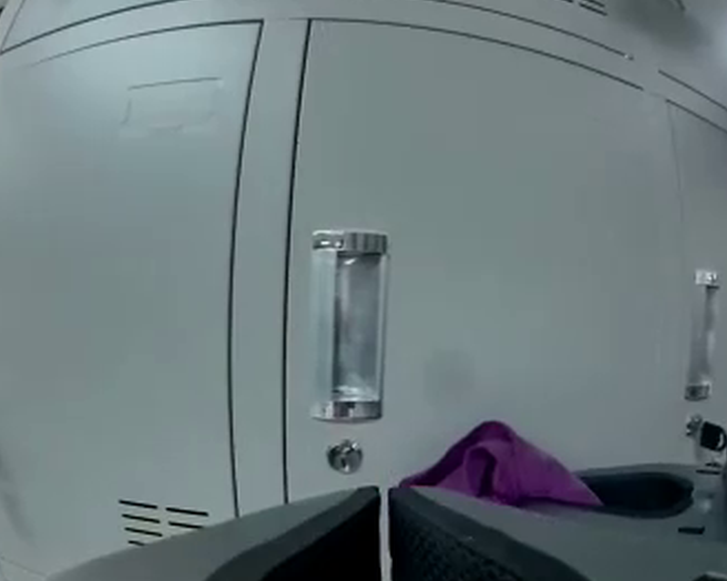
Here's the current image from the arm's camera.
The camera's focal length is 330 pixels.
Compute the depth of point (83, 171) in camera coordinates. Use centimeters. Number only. 17.8
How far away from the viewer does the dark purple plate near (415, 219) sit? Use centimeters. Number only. Not visible
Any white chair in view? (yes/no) No
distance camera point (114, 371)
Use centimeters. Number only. 17.3
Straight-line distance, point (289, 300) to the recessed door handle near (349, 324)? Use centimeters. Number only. 3.5
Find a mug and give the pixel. Not in view
